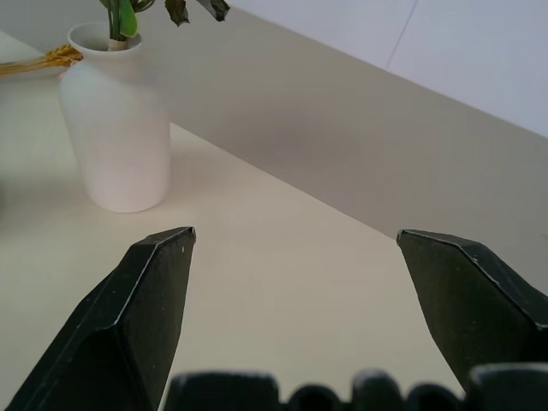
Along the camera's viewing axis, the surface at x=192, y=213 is 325 millimetres out.
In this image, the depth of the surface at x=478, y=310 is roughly 68 millimetres.
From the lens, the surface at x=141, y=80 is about 233 millimetres away.
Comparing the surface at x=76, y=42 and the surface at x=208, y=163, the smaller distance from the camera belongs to the surface at x=76, y=42.
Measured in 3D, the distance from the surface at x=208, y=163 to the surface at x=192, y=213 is 78 millimetres.
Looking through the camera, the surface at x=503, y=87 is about 560 millimetres away.
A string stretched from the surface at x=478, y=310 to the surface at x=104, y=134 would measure 244 millimetres.
